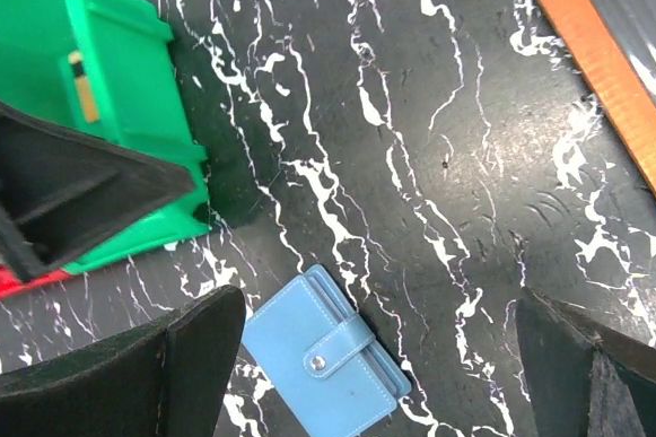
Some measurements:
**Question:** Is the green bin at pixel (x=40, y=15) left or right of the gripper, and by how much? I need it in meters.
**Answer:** Left by 0.220 m.

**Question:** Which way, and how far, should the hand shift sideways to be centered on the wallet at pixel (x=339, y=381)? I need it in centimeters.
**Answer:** Left by 3.1 cm.

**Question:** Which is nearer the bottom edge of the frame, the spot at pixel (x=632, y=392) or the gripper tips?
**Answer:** The spot at pixel (x=632, y=392).

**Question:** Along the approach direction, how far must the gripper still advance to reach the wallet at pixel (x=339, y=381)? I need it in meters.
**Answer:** About 0.049 m.

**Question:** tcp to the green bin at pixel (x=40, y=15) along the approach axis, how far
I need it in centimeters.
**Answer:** About 22.9 cm.

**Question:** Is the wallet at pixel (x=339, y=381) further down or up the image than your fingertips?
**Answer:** Down.

